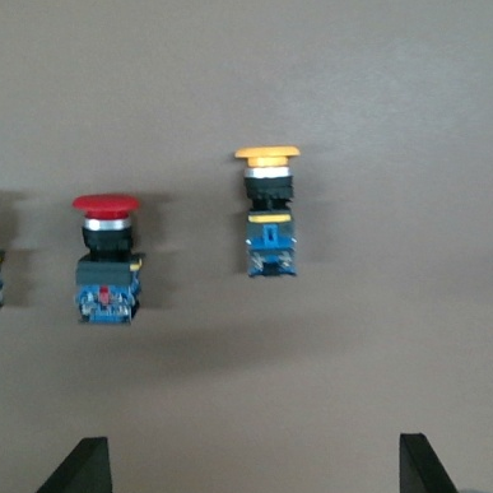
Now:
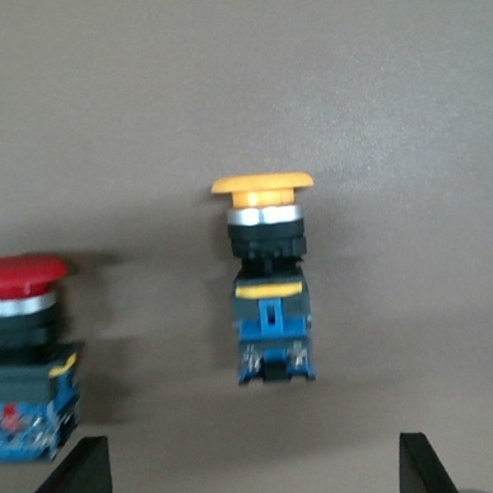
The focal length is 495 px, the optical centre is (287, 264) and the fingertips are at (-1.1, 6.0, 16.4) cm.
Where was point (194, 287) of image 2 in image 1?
[220, 218]
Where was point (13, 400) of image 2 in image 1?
[106, 284]
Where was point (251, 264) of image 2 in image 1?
[259, 202]
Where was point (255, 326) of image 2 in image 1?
[260, 240]
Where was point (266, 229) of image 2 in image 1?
[269, 181]
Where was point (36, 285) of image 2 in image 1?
[121, 212]
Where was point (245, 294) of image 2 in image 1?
[254, 220]
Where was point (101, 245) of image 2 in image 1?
[159, 189]
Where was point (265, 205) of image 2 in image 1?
[268, 166]
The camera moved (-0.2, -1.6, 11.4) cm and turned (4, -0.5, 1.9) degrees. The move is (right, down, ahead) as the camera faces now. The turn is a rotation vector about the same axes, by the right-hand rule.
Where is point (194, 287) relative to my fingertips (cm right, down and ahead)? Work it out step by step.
Match in image 1: (220, 218)
Lens distortion: small
Without the rotation = (220, 218) rotated by (-4, 0.5, -1.9) degrees = (224, 255)
Parallax in y = 255 - 287 = -32 px
Pixels from centre = 255 - 264 = -9 px
Depth = (focal length * move down - pixels from centre * move ahead) / parallax = (495 * (-1.6) - (-9) * 11.4) / (-32) = (-792 - (-102.6)) / (-32) = -689.4 / (-32) = 21.5 cm
Right of the camera = (x - centre x) * depth / focal length = (194 - 287) * 21.5 / 495 = -4.0 cm
Down from the camera = (y - centre y) * depth / focal length = (287 - 264) * 21.5 / 495 = 1.0 cm
From the fingertips = (right, down, depth) - fingertips = (-4.0, 1.0, 21.5) - (-1.1, 6.0, 16.4) = (-2.9, -5.0, 5.1) cm
Would the fingertips close on that exact spot? no
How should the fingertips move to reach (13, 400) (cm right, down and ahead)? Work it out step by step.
Match in image 1: (106, 284)
Lens distortion: small
Without the rotation = (106, 284) rotated by (-4, 0.5, -1.9) degrees = (111, 325)
Parallax in x = 111 - 13 = 98 px
Pixels from centre = 111 - 287 = -176 px
Depth = (focal length * move right - pixels from centre * move ahead) / parallax = (495 * (-0.2) - (-176) * 11.4) / 98 = (-99 - (-2006.4)) / 98 = 1907.4 / 98 = 19.5 cm
Right of the camera = (x - centre x) * depth / focal length = (13 - 287) * 19.5 / 495 = -10.8 cm
Down from the camera = (y - centre y) * depth / focal length = (400 - 264) * 19.5 / 495 = 5.4 cm
From the fingertips = (right, down, depth) - fingertips = (-10.8, 5.4, 19.5) - (-1.1, 6.0, 16.4) = (-9.7, -0.6, 3.1) cm
Would the fingertips close on that exact spot? no
